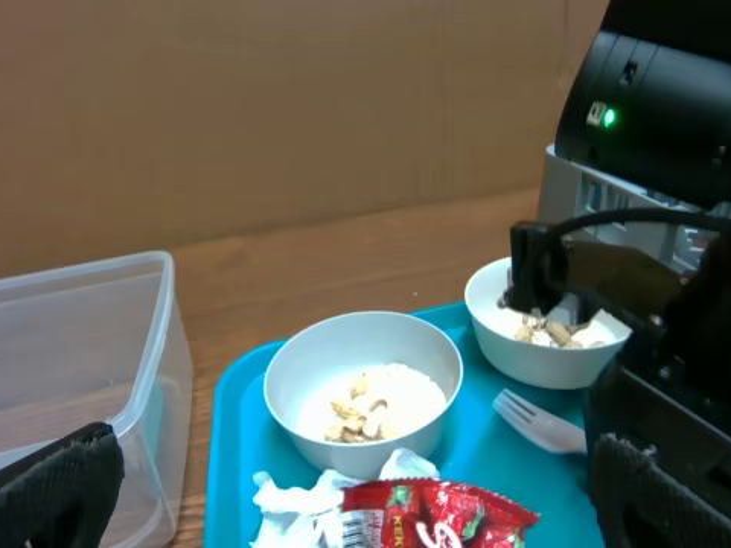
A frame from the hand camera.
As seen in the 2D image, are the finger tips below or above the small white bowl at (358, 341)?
below
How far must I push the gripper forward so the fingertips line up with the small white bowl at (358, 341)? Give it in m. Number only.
0.228
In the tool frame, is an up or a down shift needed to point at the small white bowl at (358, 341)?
down
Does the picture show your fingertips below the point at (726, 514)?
no
